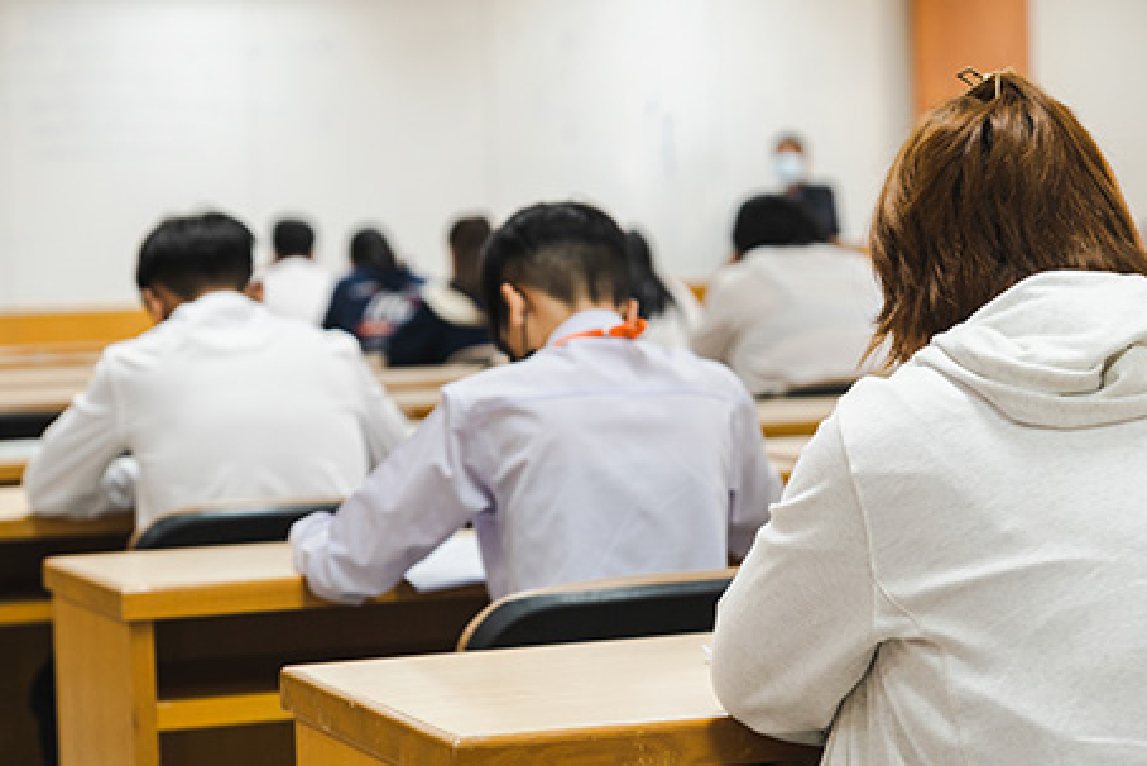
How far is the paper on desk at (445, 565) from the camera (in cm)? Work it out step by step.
Endpoints: (403, 576), (482, 559)
Real size ≈ 10.1 cm
Size in the image = √((482 - 403)² + (576 - 559)²) = 81 px
Focal length ≈ 2050 px
Depth = focal length · real size / size in the image = 2050 · 10.1 / 81 = 255.6 cm
